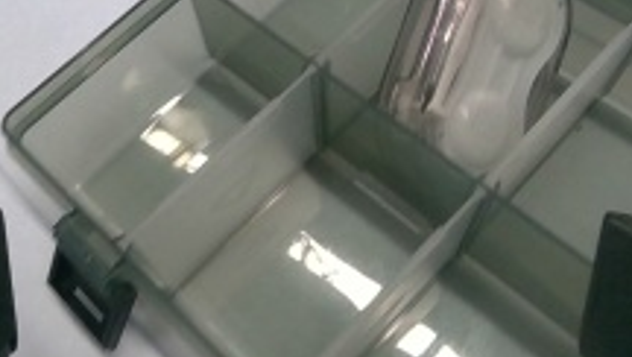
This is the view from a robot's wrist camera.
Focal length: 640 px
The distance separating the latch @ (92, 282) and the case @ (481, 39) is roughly 112 mm.
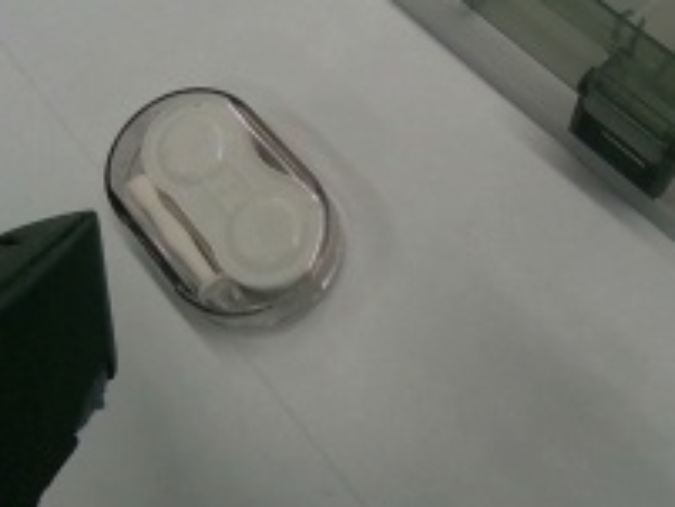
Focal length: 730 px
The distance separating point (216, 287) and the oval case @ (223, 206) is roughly 19 mm.
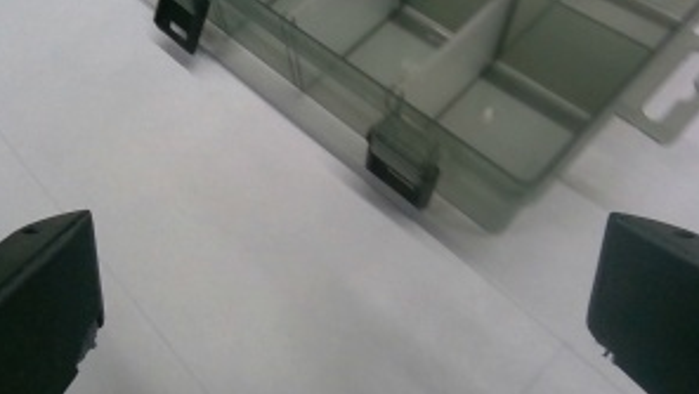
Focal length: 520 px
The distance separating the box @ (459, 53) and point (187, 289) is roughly 124 mm.
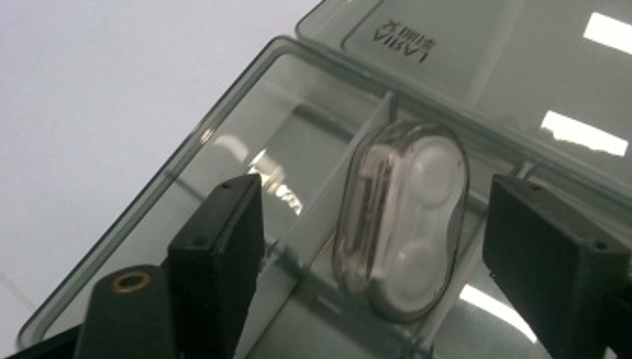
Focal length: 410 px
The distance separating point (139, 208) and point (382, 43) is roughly 123 mm.
